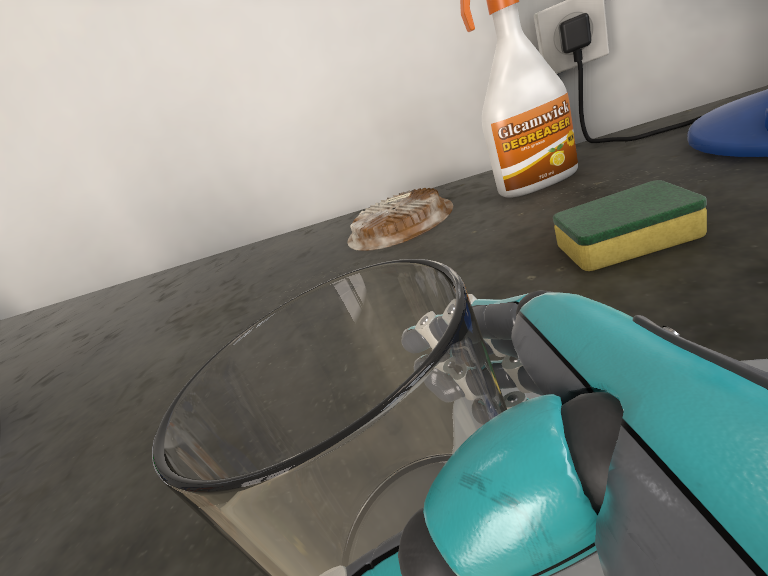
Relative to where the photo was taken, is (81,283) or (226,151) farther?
(81,283)

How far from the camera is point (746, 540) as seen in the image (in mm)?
34

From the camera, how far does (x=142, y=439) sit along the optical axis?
13.72 inches

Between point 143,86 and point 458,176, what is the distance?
0.62 metres

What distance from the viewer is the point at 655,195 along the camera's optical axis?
32.1 cm

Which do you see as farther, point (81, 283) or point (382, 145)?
point (81, 283)

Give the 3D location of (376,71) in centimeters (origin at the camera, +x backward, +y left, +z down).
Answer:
(-65.2, 1.2, -35.9)

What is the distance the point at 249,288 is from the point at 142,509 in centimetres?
35.8

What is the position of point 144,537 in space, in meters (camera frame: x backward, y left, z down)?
(-0.251, 0.153, 0.160)

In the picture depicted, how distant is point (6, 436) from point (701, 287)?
702mm

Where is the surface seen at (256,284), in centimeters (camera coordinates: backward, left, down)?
(-59.9, 19.5, -0.5)

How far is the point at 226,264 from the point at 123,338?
22.4 centimetres

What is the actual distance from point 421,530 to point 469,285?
1.052ft

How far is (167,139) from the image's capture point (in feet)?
2.61

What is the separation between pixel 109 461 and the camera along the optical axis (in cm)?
33.8

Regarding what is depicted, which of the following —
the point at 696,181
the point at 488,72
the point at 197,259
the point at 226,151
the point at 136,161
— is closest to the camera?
the point at 696,181

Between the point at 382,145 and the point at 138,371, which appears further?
the point at 382,145

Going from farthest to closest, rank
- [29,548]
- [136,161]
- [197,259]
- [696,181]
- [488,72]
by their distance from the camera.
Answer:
[197,259], [136,161], [488,72], [696,181], [29,548]

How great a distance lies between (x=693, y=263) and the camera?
28.3 centimetres

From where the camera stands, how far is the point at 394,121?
2.254 feet

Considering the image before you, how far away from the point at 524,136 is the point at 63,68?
2.874 ft

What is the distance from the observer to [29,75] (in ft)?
2.57

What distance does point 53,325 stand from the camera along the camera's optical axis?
33.99 inches
